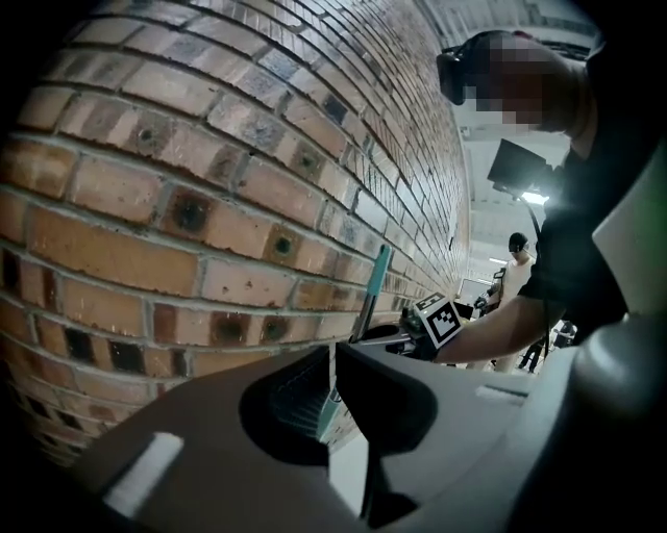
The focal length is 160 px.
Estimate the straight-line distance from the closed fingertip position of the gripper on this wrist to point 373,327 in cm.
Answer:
23.3

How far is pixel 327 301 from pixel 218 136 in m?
0.278

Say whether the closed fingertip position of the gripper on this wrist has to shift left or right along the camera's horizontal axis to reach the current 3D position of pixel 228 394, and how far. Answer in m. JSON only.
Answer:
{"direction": "left", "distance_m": 0.045}

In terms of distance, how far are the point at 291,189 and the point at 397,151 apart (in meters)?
0.317

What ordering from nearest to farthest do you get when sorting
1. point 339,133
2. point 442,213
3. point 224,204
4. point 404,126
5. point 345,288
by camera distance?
point 224,204 < point 339,133 < point 345,288 < point 404,126 < point 442,213

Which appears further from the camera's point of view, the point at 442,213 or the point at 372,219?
the point at 442,213

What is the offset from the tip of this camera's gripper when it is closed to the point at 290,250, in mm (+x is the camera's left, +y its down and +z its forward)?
(64, -75, 96)

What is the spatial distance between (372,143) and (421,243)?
409 millimetres

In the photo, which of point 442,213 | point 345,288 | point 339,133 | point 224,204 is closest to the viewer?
point 224,204

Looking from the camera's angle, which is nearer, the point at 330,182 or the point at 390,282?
the point at 330,182

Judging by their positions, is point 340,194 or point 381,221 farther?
point 381,221

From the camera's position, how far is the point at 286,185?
0.181m

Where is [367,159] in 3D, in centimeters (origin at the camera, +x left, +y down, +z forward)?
(-6.7, -20.4, 26.3)

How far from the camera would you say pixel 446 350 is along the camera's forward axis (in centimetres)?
24.1

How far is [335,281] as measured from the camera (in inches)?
10.87

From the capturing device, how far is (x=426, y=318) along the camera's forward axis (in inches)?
8.58

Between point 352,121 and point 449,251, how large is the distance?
1191 mm

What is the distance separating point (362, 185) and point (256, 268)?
0.747 feet

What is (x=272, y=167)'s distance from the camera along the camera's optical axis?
164 millimetres

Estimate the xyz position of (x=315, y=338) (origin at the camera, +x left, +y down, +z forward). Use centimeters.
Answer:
(3.2, 13.4, 27.5)

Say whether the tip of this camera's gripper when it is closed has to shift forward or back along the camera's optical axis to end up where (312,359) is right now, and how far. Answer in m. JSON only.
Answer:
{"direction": "back", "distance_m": 0.025}

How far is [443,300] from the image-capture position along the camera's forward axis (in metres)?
0.223

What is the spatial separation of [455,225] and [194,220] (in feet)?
5.019

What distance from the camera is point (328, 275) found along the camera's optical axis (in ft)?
0.860

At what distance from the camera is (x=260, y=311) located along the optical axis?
19.4 centimetres

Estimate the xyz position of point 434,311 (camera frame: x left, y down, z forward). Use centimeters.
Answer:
(-16.0, 7.2, 21.8)

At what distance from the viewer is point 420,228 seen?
505mm
